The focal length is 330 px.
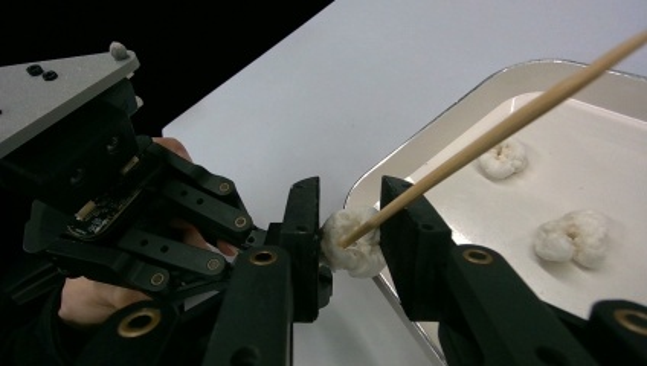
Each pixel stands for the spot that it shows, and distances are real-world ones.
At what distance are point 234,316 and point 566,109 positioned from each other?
20.0 centimetres

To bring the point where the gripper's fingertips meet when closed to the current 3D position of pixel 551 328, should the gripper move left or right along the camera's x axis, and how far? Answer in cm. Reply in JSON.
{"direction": "right", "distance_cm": 2.5}

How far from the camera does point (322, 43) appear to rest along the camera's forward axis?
386 millimetres

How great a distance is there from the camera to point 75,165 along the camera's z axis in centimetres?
12.1

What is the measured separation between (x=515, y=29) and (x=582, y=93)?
0.094 metres

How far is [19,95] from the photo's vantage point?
11.6 centimetres

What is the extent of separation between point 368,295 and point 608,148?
0.132 metres

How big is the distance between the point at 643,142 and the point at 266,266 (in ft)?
0.585

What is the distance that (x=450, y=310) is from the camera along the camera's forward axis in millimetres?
65

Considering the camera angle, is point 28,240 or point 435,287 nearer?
point 435,287

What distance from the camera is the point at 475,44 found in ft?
0.822

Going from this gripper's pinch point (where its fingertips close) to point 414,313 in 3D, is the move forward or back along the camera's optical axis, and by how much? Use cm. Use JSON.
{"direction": "back", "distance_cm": 3.7}

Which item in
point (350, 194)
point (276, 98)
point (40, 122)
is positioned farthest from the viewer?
point (276, 98)

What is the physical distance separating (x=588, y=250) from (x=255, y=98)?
33.5 centimetres

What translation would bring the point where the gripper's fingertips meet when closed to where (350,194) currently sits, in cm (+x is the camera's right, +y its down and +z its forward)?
(0.7, -0.2, 7.8)

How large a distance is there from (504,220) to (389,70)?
0.175 metres

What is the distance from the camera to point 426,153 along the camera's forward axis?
198 millimetres

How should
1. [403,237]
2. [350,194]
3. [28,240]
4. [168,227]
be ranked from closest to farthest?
[403,237]
[28,240]
[168,227]
[350,194]

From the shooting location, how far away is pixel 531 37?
22.6 centimetres

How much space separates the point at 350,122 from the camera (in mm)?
266

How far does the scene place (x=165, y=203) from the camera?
0.156 meters

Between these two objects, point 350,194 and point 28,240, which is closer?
point 28,240

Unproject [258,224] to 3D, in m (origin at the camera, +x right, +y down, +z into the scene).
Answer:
(-0.046, 0.030, 0.242)

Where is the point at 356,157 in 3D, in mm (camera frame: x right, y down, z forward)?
(24, -19, 237)

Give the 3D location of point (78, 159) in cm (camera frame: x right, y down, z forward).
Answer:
(-9.0, -0.9, 12.1)

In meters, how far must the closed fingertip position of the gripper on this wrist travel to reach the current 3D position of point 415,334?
0.074

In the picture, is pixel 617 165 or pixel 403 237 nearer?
pixel 403 237
